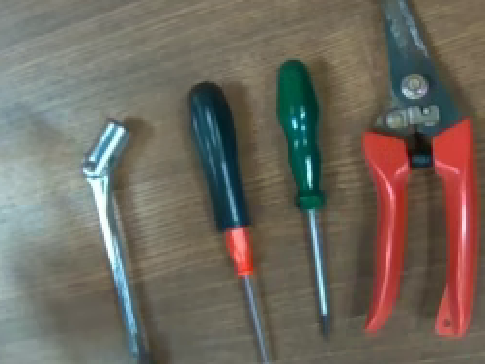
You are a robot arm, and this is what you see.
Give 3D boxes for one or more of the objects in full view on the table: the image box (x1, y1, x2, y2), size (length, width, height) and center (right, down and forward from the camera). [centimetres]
green screwdriver: [276, 60, 330, 337], [13.5, 1.9, 1.8], [3.2, 0.8, 31.2] cm

